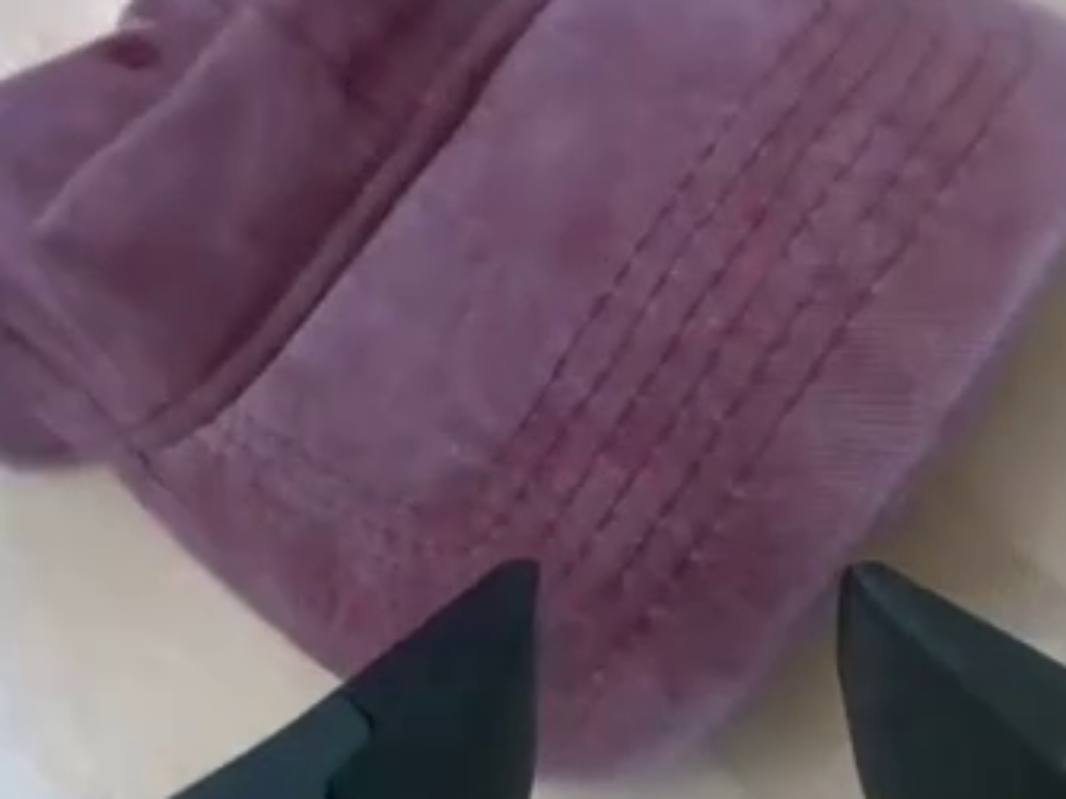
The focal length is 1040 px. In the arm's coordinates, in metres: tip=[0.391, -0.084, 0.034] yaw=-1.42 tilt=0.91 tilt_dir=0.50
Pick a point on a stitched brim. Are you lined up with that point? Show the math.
Stitched brim: pixel (701, 418)
Where the gripper would land if lowered vertically: (731, 655)
Gap right in the image ≈ 0.000 m
Gap up in the image ≈ 0.026 m
Image right, in the arm's axes = (cos(yaw), sin(yaw)) = (cos(-1.42), sin(-1.42)) = (0.150, -0.989)
Image up, in the arm's axes = (-sin(yaw), cos(yaw)) = (0.989, 0.150)
Move = gap right * image right + gap up * image up = 0.000 * (0.150, -0.989) + 0.026 * (0.989, 0.150) = (0.026, 0.004) m
Goal = tip + move = (0.391, -0.084) + (0.026, 0.004) = (0.417, -0.080) m
Length of the move = sqrt(0.026^2 + 0.004^2) = 0.026 m
Lined up (within 0.02 m)? 0.026 >= 0.02, so no
